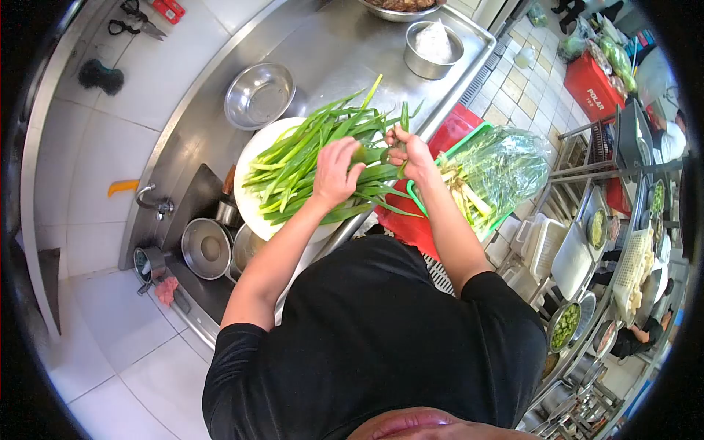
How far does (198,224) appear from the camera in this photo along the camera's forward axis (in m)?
0.889

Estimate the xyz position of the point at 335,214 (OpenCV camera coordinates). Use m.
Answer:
(-0.046, 0.016, 0.591)

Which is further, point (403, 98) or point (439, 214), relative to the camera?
point (403, 98)

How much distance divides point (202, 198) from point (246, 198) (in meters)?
0.489

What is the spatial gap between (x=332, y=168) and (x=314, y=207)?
0.285 ft

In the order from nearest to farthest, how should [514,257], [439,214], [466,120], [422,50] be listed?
[439,214] < [422,50] < [466,120] < [514,257]

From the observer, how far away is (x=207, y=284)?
2.874 ft

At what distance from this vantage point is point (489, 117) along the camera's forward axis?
55.65 inches

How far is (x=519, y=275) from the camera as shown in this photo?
104.4 cm

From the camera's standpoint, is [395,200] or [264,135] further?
[395,200]

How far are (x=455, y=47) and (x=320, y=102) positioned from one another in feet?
1.636

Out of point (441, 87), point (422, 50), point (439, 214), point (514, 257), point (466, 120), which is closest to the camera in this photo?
point (439, 214)

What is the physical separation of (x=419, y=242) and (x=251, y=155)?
72.3 centimetres

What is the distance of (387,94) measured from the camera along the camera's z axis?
2.198 feet

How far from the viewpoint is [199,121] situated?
63.5 centimetres

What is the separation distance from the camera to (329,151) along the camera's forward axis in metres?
0.459

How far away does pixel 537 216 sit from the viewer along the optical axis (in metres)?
1.094

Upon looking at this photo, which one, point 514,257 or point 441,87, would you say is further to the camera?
point 514,257

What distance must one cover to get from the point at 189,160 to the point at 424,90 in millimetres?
912

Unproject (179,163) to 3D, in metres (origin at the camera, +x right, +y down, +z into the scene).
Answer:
(-0.673, -0.174, 0.678)

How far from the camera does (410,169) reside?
46.3 cm

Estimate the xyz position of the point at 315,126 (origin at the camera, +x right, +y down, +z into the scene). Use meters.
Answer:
(-0.099, -0.218, 0.571)

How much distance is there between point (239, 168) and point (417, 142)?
1.597ft
